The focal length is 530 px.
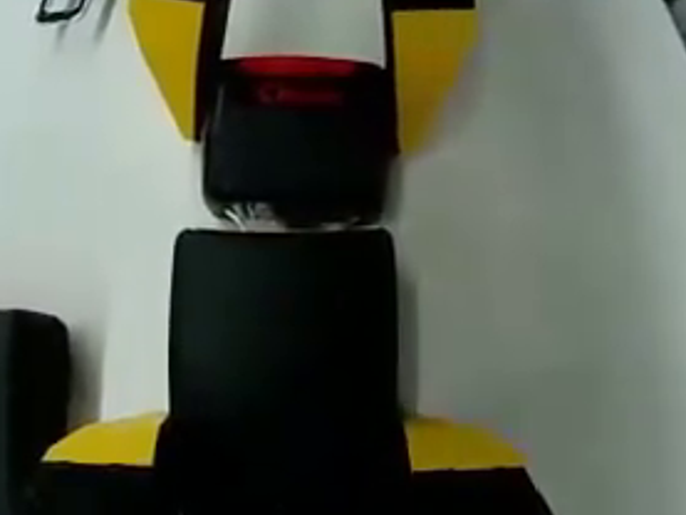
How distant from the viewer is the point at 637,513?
130mm

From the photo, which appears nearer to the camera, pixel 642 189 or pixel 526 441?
pixel 526 441

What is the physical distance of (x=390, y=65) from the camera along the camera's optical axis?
0.13 meters

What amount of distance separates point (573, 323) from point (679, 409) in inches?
2.02

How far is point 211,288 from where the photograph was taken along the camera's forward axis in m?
0.11

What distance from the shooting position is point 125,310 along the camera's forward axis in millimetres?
137

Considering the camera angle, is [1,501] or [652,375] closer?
[1,501]

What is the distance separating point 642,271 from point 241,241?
0.12 meters

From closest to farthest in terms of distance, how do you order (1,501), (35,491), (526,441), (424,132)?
(35,491) < (1,501) < (526,441) < (424,132)

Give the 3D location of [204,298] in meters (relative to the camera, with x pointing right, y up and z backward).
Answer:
(-0.030, -0.009, -0.111)

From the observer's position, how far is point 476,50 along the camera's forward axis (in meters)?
0.17

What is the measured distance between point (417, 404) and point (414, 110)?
8.0 cm

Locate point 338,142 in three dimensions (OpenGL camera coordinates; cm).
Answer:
(-0.1, 3.0, -13.3)

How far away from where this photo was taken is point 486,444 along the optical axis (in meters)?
0.10

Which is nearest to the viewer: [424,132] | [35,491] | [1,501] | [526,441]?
[35,491]

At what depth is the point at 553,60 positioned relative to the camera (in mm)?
172

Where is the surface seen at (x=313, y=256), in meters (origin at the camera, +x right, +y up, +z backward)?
(-0.006, 0.000, -0.115)

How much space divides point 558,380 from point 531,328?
18 millimetres

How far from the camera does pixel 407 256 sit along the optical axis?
5.82 inches

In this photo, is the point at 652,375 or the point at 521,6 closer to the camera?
the point at 652,375

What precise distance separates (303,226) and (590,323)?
9.0 centimetres

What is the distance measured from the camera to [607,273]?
150 mm

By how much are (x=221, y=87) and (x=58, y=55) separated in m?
0.08
